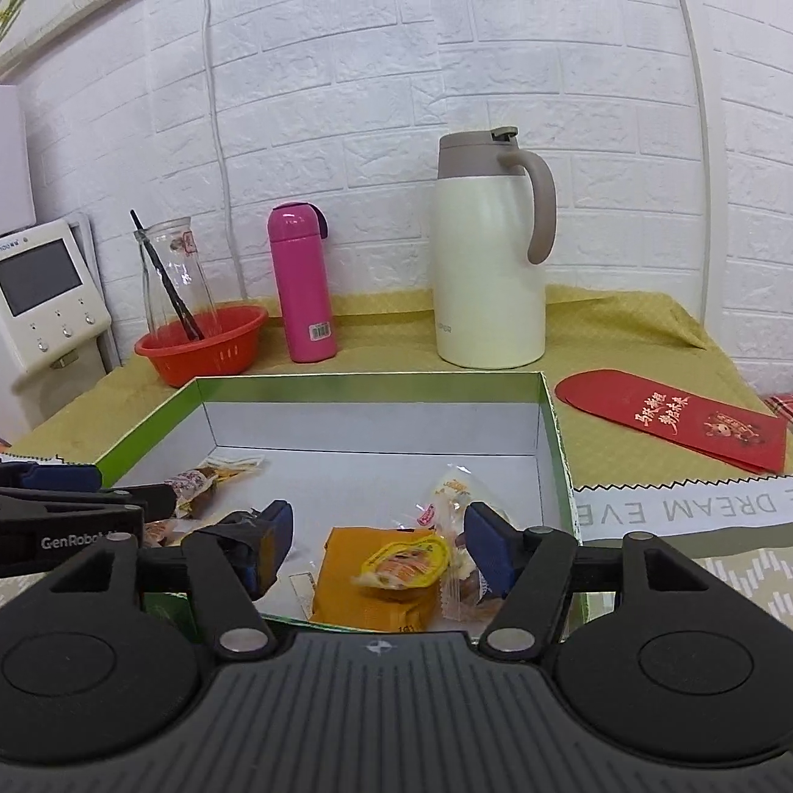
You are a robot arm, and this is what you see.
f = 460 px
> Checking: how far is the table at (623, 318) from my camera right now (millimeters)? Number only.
521
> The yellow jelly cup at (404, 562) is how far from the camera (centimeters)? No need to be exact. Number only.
19
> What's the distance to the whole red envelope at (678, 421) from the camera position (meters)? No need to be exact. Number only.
0.34
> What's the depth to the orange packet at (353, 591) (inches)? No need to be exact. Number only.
7
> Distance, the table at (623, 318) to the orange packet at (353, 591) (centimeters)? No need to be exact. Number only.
50
